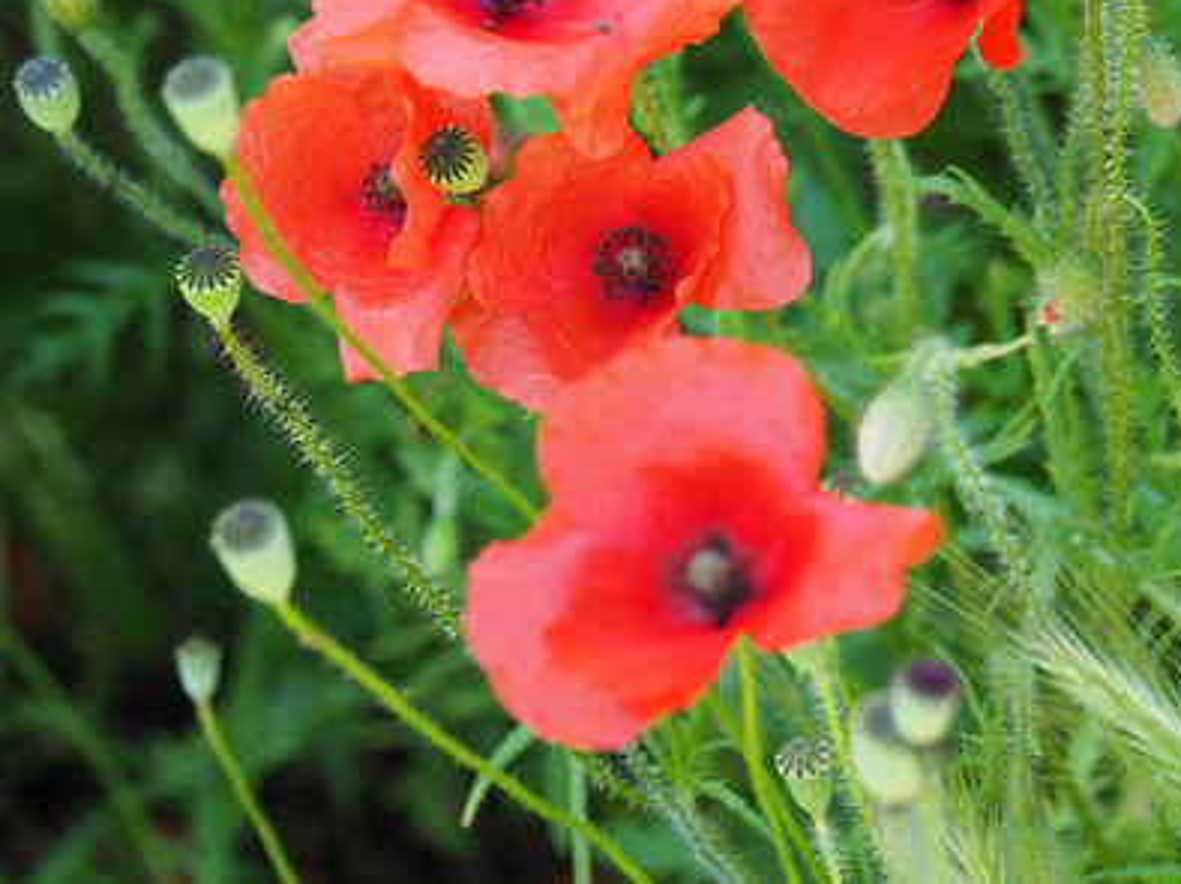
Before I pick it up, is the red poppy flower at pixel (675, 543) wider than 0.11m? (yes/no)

No

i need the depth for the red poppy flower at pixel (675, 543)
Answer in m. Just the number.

0.394

